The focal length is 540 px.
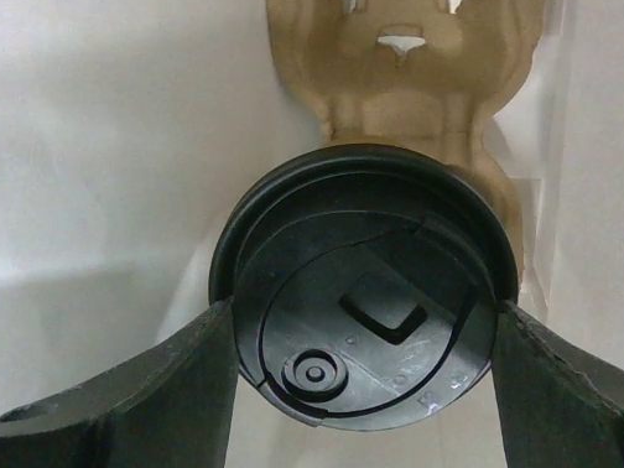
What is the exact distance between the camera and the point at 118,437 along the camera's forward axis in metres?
0.073

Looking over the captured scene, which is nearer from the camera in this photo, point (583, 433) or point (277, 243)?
point (583, 433)

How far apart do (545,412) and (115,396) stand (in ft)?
0.240

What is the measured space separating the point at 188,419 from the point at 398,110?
132 millimetres

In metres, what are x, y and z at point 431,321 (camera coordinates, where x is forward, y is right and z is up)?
(0.139, 0.032, -0.023)

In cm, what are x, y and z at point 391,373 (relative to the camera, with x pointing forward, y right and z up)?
(14.4, 2.2, -3.8)

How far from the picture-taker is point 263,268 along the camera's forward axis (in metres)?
0.138

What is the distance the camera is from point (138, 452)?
79 mm

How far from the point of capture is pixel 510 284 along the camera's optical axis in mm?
143

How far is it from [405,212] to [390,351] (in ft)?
0.126

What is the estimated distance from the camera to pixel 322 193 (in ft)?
0.451

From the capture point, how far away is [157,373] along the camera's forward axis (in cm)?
9.4

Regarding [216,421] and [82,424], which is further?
[216,421]

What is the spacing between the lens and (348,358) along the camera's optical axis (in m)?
0.145

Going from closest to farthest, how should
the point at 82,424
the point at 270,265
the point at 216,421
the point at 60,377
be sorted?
1. the point at 82,424
2. the point at 216,421
3. the point at 270,265
4. the point at 60,377

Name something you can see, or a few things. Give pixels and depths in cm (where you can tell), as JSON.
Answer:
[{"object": "brown card tray", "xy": [395, 40]}, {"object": "takeout coffee", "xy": [369, 269], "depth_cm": 13.6}]

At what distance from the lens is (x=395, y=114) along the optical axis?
7.55 inches

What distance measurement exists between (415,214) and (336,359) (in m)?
0.045
